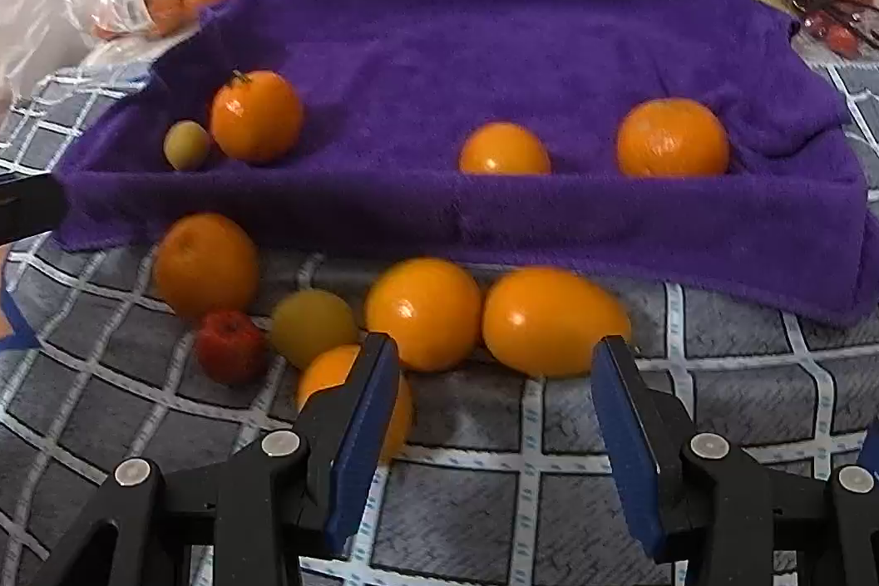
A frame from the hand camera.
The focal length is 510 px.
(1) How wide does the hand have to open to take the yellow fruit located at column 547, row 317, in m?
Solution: 0.041
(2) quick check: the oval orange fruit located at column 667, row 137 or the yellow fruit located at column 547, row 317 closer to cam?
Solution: yellow fruit
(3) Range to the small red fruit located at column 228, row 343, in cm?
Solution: 14.1
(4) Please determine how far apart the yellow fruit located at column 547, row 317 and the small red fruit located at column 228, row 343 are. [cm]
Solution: 9.8
